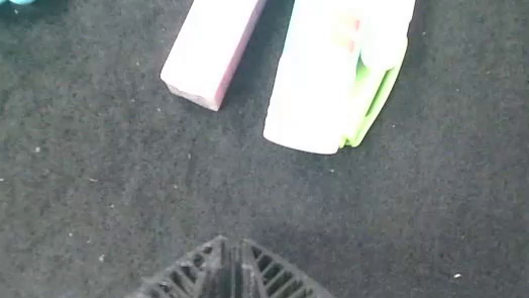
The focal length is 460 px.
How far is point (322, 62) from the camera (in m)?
0.127
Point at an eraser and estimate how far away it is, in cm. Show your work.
Location: (226, 22)
Edges: (191, 6), (251, 32)
Size in pixels = sqrt((251 - 191)^2 + (32 - 6)^2) = 65 px
True size ≈ 2.0 cm
Distance = focal length * true size / size in pixels = 460 * 2.0 / 65 = 14.2 cm
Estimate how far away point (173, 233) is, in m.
0.145
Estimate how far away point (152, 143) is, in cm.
14.8
